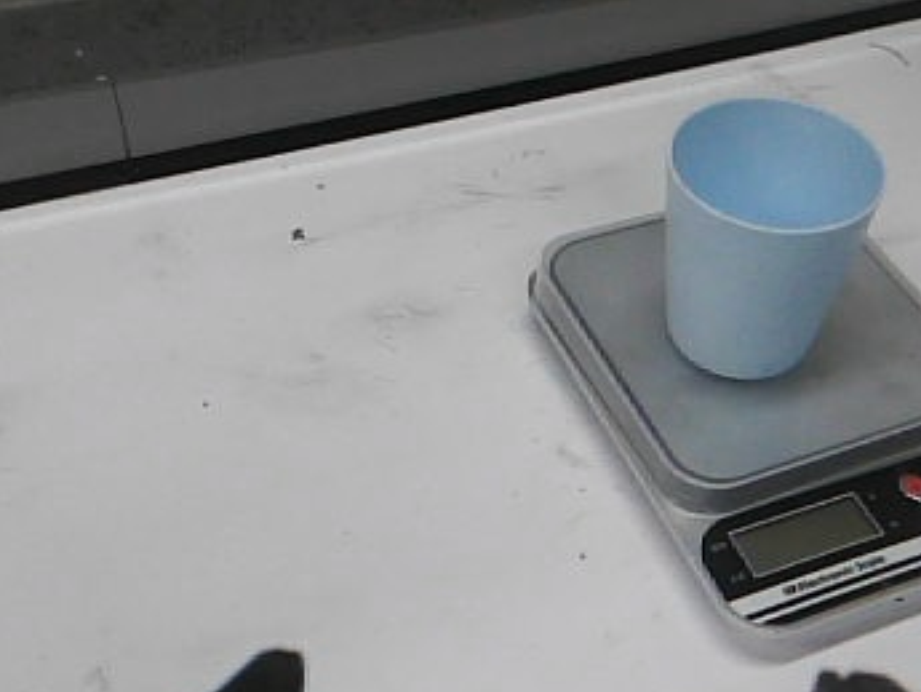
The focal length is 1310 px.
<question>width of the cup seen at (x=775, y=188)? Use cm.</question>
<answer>7</answer>
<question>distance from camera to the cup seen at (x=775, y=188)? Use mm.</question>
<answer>485</answer>
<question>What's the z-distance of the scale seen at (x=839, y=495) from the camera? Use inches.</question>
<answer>19</answer>
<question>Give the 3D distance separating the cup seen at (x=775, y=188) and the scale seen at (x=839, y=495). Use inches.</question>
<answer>5</answer>
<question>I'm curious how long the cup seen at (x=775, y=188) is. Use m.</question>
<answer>0.10</answer>
